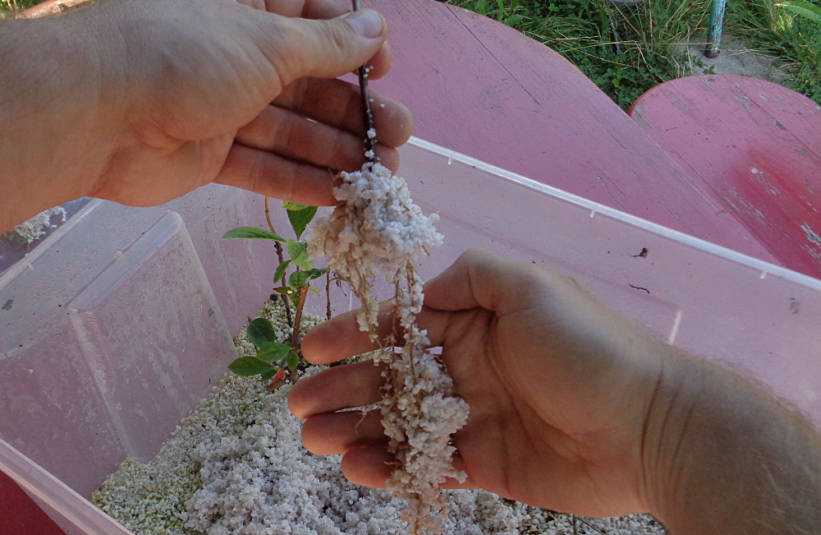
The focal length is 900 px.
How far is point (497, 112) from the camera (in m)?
0.753
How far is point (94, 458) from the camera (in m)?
0.620
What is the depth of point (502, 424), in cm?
55.9
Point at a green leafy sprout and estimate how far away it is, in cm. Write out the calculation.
Location: (285, 291)
Edge pixels: (270, 388), (293, 202)
Size in the image = sqrt((293 - 270)**2 + (388 - 202)**2) = 187 px
Physical size ~ 12.7 cm
Distance = focal length * physical size / size in the image = 900 * 12.7 / 187 = 61.1 cm
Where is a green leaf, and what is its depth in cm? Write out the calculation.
Location: (253, 233)
Edge pixels: (222, 234), (284, 239)
Size in the image = sqrt((284 - 222)**2 + (239 - 234)**2) = 62 px
Physical size ~ 3.8 cm
Distance = focal length * physical size / size in the image = 900 * 3.8 / 62 = 55.2 cm
